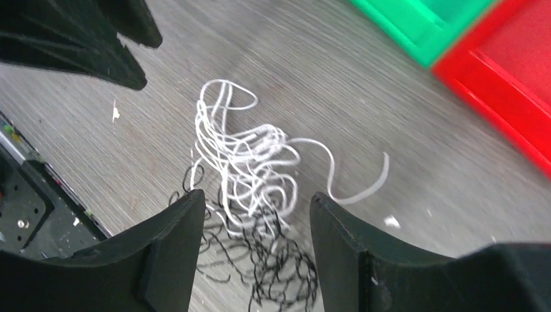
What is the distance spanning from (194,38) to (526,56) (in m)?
0.263

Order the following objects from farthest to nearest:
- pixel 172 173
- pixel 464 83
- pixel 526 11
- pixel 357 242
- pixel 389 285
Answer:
pixel 172 173
pixel 526 11
pixel 464 83
pixel 357 242
pixel 389 285

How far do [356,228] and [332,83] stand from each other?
0.592 ft

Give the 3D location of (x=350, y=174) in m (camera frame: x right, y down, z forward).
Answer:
(0.060, 0.015, 0.250)

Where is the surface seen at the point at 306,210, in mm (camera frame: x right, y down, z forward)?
(26, 45, 258)

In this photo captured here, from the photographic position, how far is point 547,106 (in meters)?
0.180

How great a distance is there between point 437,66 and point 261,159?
14.7 centimetres

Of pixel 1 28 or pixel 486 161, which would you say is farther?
pixel 486 161

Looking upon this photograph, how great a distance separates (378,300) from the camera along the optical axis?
0.064 m

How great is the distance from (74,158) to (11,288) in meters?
0.341

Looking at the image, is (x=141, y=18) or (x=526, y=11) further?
(x=526, y=11)

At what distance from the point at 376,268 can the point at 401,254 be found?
1.3 centimetres

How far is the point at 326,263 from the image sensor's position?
0.112 m

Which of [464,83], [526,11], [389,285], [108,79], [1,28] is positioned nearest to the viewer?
[389,285]

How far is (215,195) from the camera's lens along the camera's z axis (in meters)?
0.279

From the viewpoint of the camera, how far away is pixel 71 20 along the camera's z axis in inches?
5.44

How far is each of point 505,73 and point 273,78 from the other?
161mm

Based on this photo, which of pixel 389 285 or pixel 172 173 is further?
pixel 172 173

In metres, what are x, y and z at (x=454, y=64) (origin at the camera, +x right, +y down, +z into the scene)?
(0.111, -0.057, 0.197)

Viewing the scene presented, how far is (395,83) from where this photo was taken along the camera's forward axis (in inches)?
9.58

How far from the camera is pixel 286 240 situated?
0.261 meters

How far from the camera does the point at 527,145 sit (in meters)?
0.193

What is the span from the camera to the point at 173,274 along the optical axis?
9.4 cm
